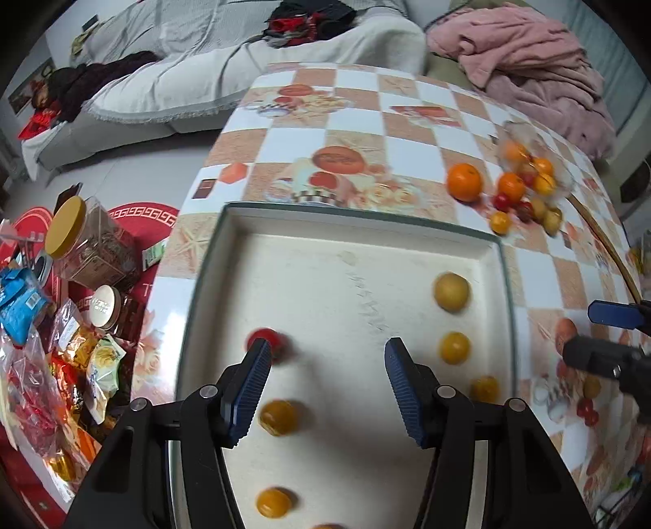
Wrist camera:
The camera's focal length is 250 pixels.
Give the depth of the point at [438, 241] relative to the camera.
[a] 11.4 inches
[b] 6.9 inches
[b] 6.9 inches
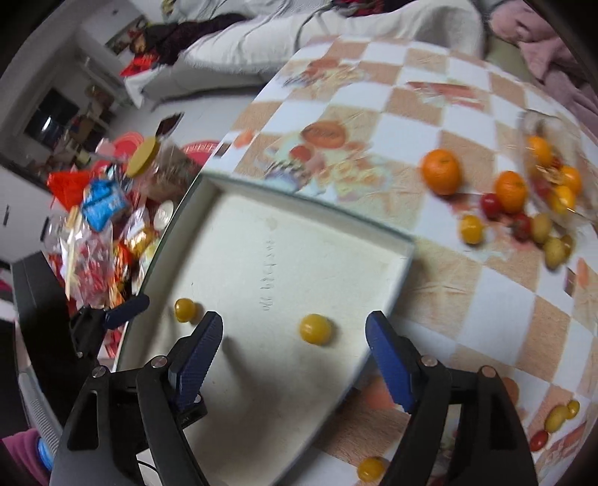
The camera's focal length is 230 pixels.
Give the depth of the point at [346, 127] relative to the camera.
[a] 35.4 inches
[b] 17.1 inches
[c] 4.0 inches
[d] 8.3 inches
[d] 8.3 inches
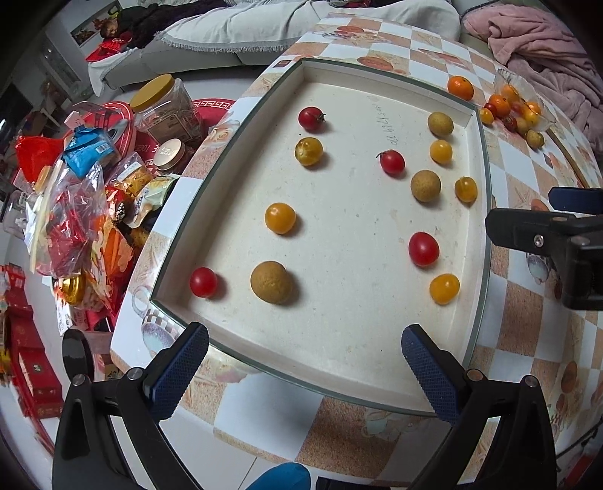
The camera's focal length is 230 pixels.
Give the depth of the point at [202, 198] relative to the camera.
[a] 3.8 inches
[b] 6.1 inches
[b] 6.1 inches
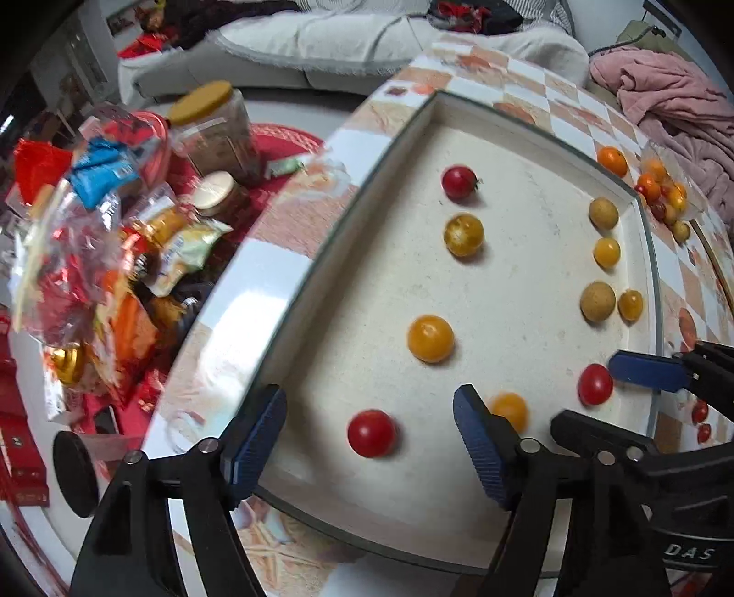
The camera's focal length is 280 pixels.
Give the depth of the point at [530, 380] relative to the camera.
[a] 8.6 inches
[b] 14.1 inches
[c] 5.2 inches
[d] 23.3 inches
[c] 5.2 inches
